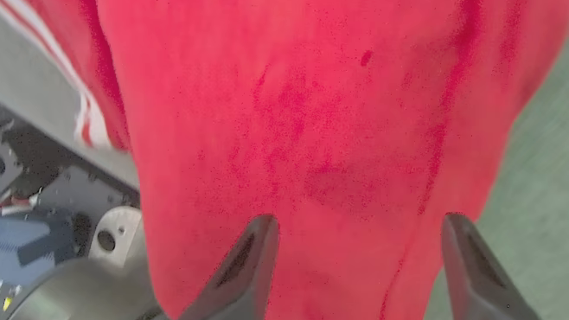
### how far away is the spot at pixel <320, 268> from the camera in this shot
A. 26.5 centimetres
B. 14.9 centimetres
B.

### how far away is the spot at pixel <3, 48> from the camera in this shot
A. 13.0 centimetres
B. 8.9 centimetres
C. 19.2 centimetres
C.

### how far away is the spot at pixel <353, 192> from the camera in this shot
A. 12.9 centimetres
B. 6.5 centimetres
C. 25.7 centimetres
A.

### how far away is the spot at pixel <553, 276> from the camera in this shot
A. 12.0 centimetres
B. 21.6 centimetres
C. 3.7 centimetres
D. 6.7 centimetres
A.

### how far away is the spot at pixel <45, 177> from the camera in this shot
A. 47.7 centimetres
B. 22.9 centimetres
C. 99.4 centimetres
A.

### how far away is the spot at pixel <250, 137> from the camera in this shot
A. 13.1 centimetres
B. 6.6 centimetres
A.

